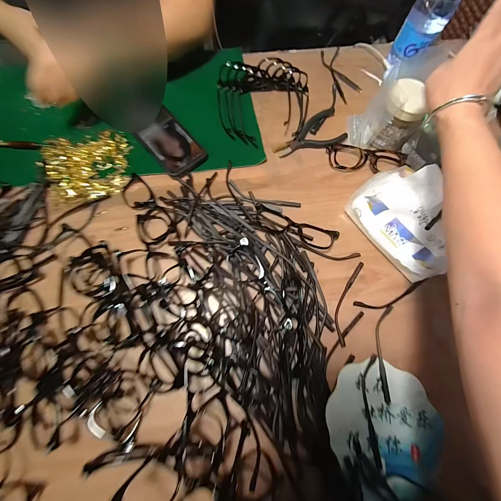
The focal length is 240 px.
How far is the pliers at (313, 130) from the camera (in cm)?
45.6
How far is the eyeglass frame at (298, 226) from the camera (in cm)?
39.3
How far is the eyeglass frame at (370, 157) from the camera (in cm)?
43.8
